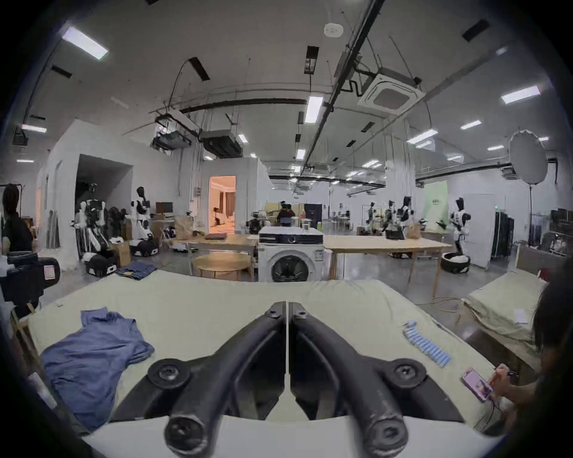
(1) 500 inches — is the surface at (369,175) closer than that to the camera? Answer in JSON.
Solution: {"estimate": true}
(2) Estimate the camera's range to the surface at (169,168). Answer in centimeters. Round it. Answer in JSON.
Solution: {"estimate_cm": 491}
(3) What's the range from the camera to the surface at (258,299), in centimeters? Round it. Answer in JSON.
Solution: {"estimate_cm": 85}
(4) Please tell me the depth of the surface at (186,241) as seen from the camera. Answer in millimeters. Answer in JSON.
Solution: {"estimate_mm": 1531}
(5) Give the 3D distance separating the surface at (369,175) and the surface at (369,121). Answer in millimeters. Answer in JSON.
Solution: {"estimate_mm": 2730}
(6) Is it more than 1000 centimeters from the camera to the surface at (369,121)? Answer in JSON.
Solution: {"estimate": false}
